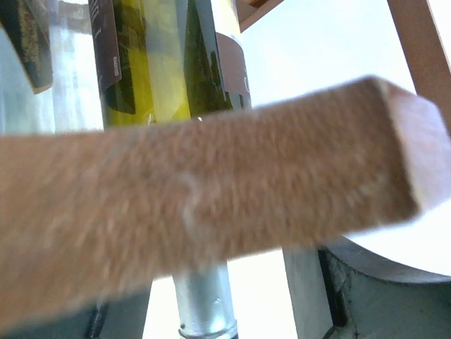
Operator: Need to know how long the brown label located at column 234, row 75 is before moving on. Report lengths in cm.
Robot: 1.9 cm.
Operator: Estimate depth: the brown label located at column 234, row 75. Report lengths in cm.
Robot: 9.5 cm.
